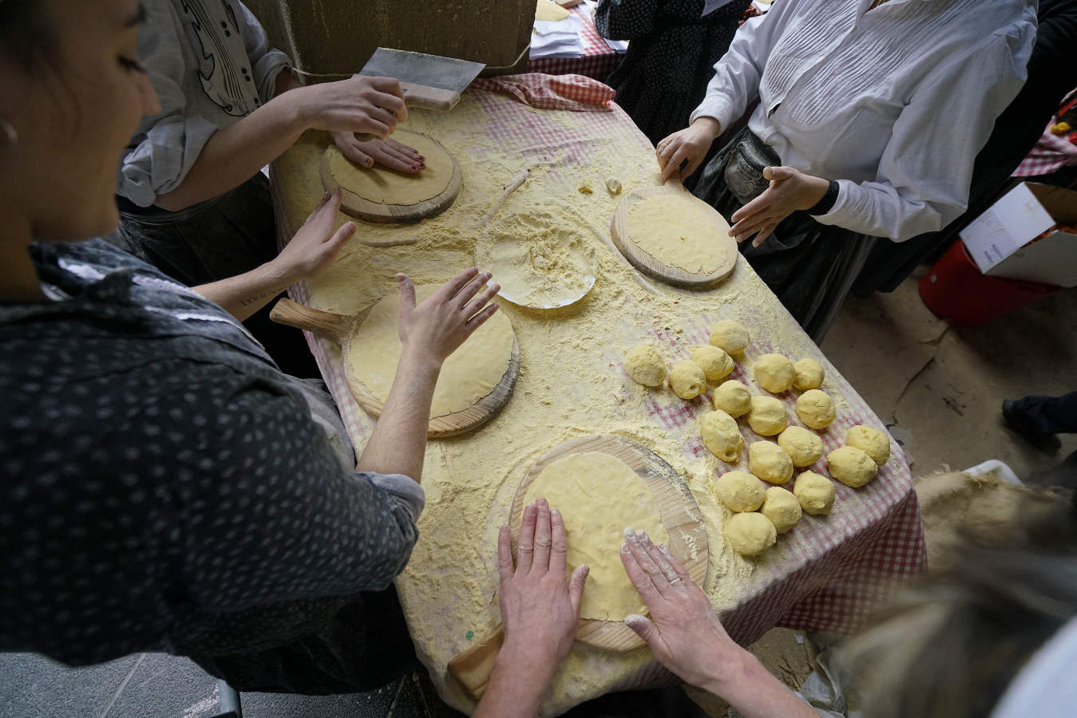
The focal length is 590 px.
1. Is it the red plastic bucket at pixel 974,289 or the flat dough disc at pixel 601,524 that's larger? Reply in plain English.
The red plastic bucket wins.
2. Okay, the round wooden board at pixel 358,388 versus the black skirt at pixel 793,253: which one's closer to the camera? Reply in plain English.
The round wooden board is nearer.
